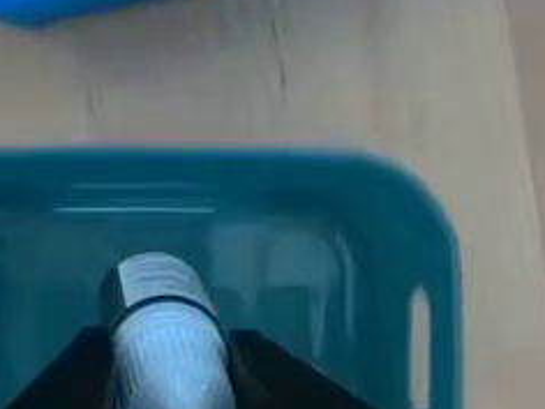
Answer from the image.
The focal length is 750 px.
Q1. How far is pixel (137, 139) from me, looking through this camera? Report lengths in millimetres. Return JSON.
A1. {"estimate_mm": 249}

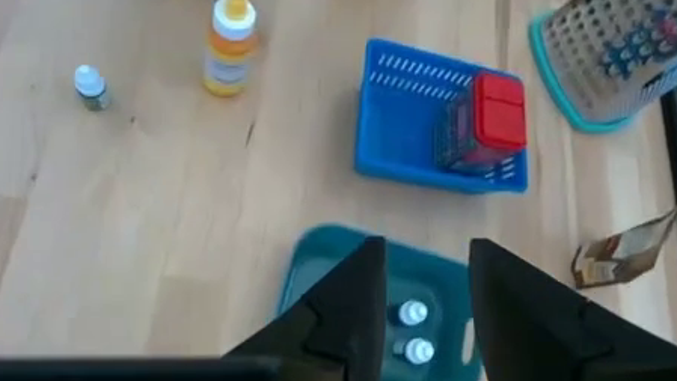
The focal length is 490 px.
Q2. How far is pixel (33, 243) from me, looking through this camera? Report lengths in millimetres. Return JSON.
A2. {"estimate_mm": 351}

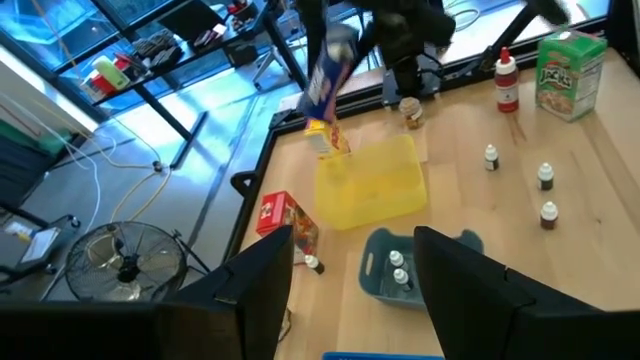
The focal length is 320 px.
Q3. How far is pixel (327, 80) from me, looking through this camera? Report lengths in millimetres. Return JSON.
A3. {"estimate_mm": 286}

